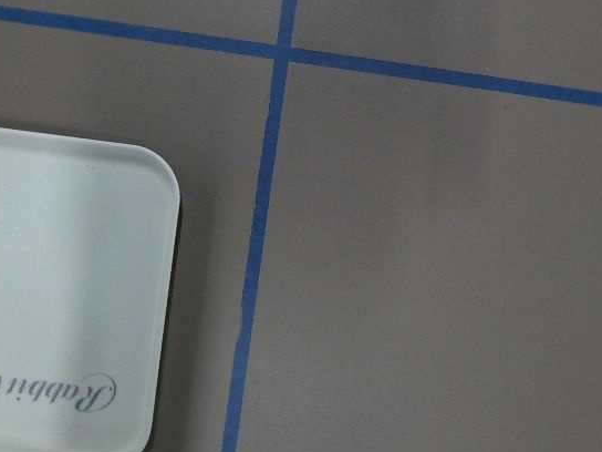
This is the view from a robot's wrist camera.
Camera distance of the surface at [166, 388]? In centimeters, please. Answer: 36.6 centimeters
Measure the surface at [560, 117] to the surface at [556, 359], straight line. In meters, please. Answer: 0.177 meters
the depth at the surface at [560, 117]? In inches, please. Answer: 14.4 inches
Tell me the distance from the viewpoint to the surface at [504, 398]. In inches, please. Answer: 14.5 inches
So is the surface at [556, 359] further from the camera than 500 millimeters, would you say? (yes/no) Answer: no
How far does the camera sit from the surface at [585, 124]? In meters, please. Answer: 0.365 meters
